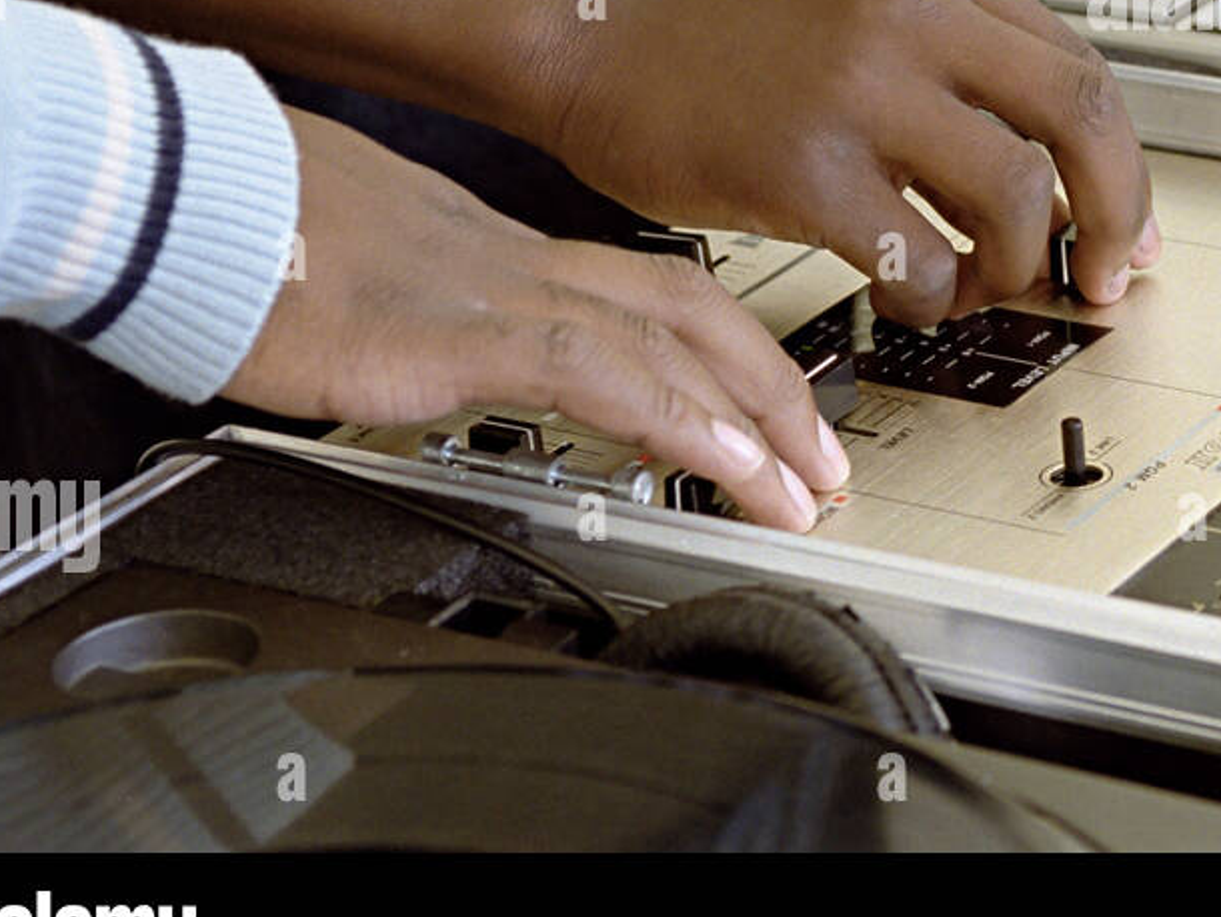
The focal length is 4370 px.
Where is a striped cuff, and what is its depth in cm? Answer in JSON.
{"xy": [147, 199], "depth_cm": 95.0}
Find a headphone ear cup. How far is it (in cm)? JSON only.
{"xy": [781, 655], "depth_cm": 94.9}
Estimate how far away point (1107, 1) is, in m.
1.335
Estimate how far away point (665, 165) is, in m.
1.118
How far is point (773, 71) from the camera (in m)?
1.102
